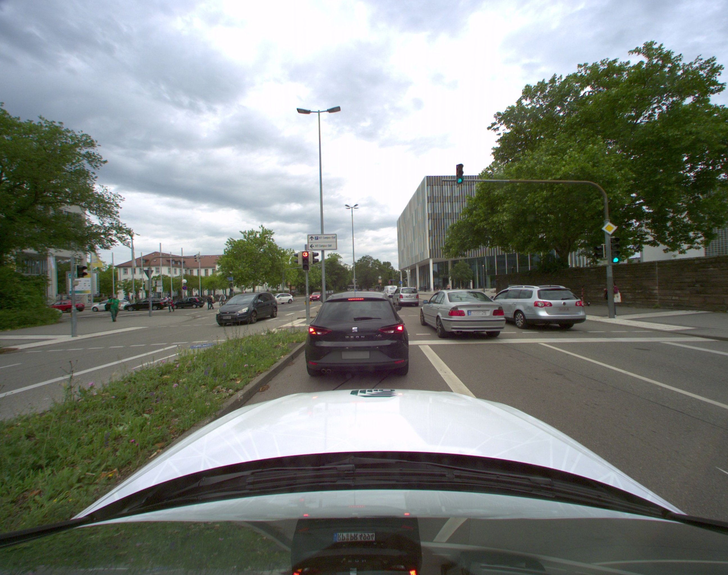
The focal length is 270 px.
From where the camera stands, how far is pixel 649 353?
5.83 m

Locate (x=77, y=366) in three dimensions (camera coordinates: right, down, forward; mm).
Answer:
(-6804, 1853, 6361)

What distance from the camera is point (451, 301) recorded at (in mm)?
7438

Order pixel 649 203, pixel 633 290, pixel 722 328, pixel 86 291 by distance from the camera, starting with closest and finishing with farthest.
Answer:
pixel 722 328, pixel 633 290, pixel 649 203, pixel 86 291

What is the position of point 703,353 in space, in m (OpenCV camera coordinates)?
(7.00, 1.40, 5.70)

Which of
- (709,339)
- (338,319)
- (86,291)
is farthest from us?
(86,291)

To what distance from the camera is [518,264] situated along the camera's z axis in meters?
60.6

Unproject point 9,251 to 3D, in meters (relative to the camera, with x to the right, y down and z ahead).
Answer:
(-24.38, -2.27, 18.49)

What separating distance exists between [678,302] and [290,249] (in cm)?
7144

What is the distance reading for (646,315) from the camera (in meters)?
11.5

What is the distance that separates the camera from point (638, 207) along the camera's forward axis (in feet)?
61.8

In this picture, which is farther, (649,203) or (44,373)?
(649,203)

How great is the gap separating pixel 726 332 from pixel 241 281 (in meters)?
44.6

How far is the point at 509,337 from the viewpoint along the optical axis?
24.2ft

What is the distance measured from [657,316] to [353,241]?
1401 inches

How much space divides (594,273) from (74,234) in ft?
126

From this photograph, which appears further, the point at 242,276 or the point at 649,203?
the point at 242,276

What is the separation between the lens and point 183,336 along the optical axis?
34.6 feet

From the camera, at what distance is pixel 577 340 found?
724cm

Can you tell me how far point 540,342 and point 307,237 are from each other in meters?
13.0

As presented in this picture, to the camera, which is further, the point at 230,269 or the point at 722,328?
the point at 230,269

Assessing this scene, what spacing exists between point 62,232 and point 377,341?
3058 centimetres

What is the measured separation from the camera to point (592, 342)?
23.0 feet
